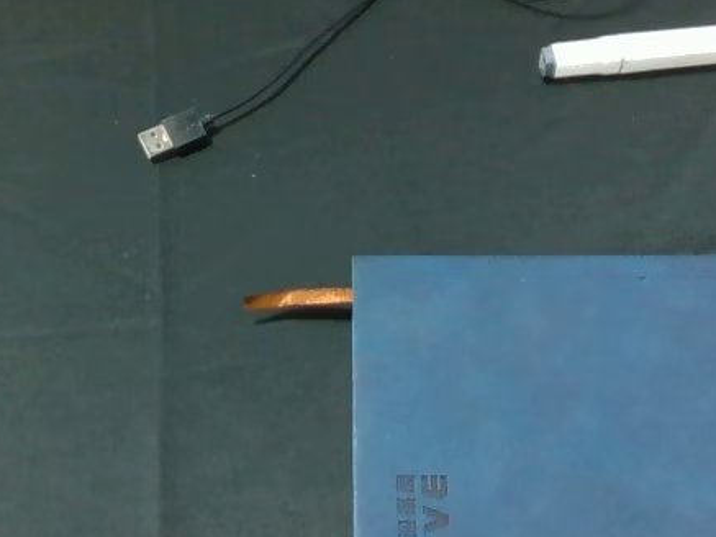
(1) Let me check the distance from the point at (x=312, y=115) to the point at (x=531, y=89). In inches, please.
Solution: 4.2 inches
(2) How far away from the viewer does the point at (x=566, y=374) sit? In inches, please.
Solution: 15.0 inches
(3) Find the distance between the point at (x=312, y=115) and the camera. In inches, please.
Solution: 18.8 inches
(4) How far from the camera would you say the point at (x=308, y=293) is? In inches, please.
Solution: 16.1 inches
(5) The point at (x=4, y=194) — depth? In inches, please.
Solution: 17.7 inches
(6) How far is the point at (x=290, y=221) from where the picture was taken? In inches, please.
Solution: 17.4 inches
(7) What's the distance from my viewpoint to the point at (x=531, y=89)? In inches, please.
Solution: 19.2 inches
